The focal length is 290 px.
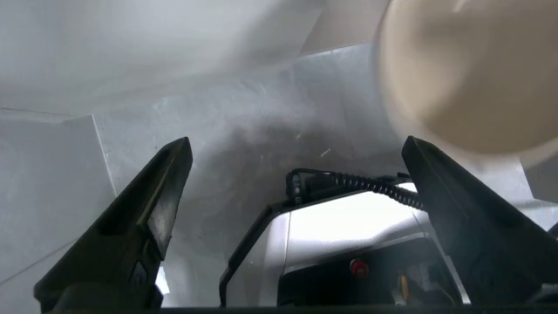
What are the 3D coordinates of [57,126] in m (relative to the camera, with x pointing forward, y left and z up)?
(0.491, 0.380, 0.061)

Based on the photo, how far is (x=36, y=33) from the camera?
0.626 feet

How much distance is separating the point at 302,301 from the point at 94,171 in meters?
0.474

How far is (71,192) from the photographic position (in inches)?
19.82

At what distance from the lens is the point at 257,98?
630mm

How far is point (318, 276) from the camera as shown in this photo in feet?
1.477

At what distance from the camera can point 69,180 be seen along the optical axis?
0.501 metres

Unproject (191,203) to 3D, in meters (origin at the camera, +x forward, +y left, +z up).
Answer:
(0.649, 0.195, -0.096)

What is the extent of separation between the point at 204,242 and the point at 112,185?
0.237m

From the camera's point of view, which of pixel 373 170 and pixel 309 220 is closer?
pixel 309 220

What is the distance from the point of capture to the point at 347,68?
645mm

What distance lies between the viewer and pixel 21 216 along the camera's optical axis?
15.60 inches

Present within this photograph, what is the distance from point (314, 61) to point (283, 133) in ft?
0.573

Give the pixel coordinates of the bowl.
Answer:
(475, 78)

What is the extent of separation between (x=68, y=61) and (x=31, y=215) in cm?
29.2

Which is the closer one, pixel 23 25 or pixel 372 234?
pixel 23 25

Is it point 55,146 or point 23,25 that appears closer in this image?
point 23,25

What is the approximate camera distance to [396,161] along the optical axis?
687mm
